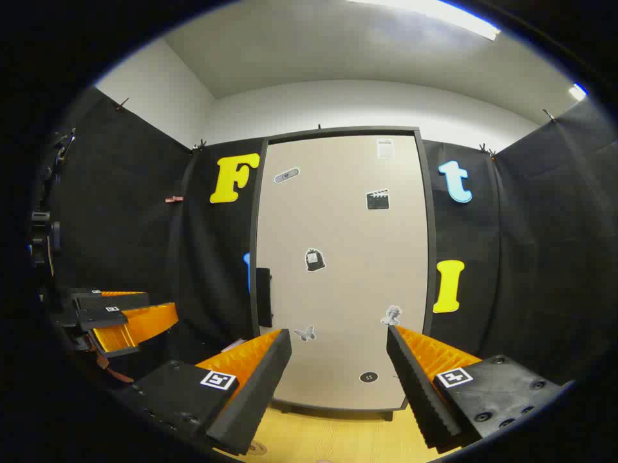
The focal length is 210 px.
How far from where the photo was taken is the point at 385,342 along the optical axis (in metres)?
0.330

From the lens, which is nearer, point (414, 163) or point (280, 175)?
point (414, 163)

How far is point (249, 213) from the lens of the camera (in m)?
0.955

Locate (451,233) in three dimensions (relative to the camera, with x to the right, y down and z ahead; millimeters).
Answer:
(674, 5, 810)

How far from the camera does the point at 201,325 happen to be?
3.143 ft

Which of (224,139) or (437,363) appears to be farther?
(224,139)

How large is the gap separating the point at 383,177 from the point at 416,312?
30.7cm

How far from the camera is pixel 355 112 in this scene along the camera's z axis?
3.557ft

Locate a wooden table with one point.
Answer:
[340,440]

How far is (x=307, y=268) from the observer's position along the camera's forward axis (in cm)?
39.9

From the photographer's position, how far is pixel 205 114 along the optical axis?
1.238m

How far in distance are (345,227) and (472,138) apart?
127.0cm

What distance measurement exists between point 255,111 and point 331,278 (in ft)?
4.803

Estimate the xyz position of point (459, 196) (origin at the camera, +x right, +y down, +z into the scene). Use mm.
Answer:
(749, -210, 823)

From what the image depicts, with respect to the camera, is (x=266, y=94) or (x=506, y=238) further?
(x=266, y=94)

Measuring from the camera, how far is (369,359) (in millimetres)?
334

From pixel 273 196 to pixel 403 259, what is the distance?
1.014ft

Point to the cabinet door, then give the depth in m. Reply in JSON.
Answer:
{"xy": [344, 269], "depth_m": 0.376}

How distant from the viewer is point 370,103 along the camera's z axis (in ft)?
3.538
